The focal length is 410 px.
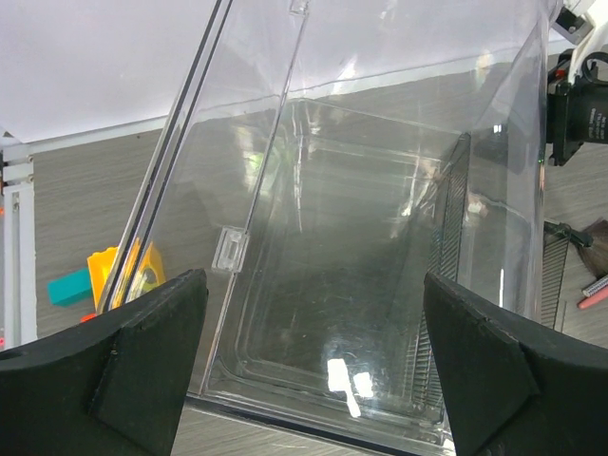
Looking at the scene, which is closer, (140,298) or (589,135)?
(140,298)

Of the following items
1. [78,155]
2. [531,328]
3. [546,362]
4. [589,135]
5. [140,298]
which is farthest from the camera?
[78,155]

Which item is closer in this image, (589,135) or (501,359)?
(501,359)

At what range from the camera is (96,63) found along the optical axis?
0.46 metres

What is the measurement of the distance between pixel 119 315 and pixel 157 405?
1.02 inches

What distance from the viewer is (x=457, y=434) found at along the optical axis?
0.11 metres

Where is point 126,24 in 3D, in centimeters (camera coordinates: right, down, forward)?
(-18.2, -21.0, 42.8)

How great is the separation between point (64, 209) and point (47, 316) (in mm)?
130

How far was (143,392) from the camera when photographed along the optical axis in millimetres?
99

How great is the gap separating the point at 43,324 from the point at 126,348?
0.46 meters

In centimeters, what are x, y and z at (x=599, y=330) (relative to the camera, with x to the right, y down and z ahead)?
(33.9, 11.7, 45.1)

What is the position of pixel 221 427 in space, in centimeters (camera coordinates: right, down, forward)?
(-8.5, 20.8, 42.8)

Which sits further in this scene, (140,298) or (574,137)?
(574,137)

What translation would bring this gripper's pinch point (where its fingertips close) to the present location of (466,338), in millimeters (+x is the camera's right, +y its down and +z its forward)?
(39, 10, -44)

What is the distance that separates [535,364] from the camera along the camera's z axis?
72 millimetres

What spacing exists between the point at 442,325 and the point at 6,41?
1.634 feet

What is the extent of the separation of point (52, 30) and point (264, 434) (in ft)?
1.52

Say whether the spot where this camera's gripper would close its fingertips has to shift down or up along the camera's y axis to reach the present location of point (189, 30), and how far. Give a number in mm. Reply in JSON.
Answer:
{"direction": "up", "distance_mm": 233}

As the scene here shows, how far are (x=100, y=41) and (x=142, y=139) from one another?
0.13 m

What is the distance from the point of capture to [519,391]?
77mm

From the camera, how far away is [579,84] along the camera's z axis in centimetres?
37.1

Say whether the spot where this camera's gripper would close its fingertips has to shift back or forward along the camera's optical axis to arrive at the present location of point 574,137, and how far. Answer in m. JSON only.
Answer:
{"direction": "forward", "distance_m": 0.244}

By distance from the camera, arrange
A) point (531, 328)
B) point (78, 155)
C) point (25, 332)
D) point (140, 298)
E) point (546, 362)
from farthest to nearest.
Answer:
point (78, 155)
point (25, 332)
point (140, 298)
point (531, 328)
point (546, 362)

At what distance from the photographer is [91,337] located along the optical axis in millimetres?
86

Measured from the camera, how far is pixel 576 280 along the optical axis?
47.1 centimetres

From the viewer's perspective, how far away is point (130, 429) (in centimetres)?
9.2

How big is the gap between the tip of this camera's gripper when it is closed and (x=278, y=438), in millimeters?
339
